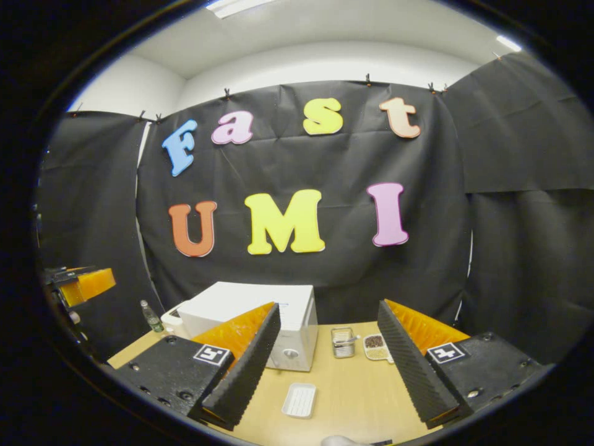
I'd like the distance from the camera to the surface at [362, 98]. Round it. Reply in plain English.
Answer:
Estimated at 82 centimetres.
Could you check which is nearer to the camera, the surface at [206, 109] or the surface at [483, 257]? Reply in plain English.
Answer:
Pretty sure it's the surface at [483, 257].
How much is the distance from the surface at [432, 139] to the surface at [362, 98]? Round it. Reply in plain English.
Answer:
44 centimetres
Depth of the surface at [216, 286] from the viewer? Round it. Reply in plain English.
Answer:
The depth is 75 centimetres.
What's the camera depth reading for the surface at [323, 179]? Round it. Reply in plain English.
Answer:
Maybe 88 centimetres.
